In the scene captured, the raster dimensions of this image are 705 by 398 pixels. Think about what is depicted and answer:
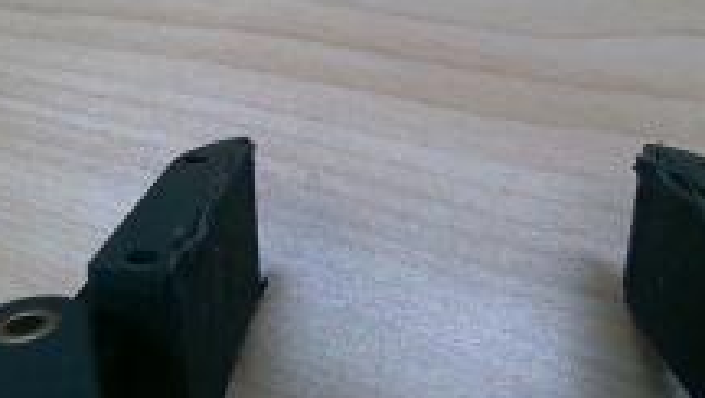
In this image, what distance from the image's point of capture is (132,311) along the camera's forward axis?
66 mm

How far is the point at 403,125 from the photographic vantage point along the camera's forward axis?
124mm

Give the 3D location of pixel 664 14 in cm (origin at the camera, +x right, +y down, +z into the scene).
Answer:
(6.3, -3.7, 13.8)

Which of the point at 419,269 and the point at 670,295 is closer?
the point at 670,295

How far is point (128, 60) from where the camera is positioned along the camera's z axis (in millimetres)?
135

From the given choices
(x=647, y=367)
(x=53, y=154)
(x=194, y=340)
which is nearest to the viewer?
(x=194, y=340)

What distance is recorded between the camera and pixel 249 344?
4.07 inches

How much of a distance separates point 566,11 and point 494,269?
0.201 feet

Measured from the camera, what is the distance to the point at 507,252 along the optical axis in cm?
11.0

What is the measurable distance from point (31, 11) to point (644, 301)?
125mm

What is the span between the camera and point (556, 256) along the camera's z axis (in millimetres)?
109

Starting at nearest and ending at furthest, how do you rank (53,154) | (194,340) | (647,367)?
(194,340) < (647,367) < (53,154)

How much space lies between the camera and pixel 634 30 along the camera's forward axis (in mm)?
136

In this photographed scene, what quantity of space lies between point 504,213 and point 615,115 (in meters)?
0.030

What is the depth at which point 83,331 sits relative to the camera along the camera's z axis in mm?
61

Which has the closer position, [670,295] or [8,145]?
[670,295]

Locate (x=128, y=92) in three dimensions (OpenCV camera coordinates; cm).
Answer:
(-4.0, -1.9, 13.0)

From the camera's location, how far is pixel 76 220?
0.115 m

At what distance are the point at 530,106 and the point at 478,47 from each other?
0.056ft

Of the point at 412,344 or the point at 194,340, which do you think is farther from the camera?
the point at 412,344

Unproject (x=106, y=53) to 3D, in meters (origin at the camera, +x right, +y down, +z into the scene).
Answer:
(-0.046, -0.028, 0.136)

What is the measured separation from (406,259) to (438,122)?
28 millimetres

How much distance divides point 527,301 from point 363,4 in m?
0.070
